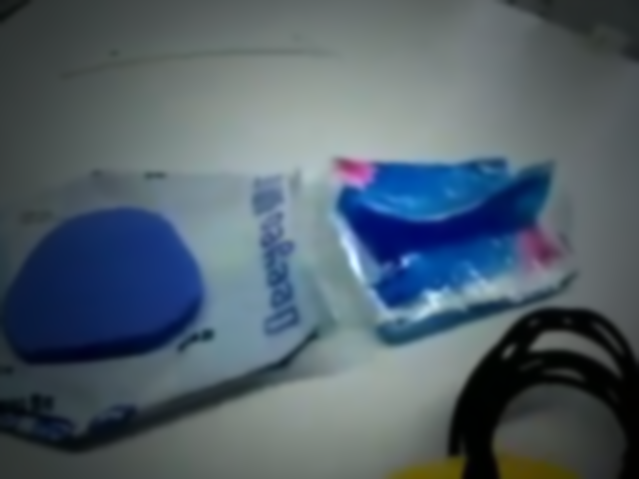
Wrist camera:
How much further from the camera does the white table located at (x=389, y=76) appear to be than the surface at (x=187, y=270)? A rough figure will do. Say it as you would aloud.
seven inches
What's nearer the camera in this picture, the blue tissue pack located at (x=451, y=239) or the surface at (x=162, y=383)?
the surface at (x=162, y=383)
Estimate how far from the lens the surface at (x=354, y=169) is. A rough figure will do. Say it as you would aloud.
nine inches
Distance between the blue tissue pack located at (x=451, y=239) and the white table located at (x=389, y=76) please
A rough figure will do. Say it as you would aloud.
nine inches
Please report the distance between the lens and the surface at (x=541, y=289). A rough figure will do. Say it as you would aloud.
seven inches
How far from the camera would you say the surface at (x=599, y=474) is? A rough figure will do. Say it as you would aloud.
five inches
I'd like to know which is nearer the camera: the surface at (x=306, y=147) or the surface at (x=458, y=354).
the surface at (x=458, y=354)
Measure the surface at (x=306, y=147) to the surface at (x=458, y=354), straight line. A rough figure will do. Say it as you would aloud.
six inches
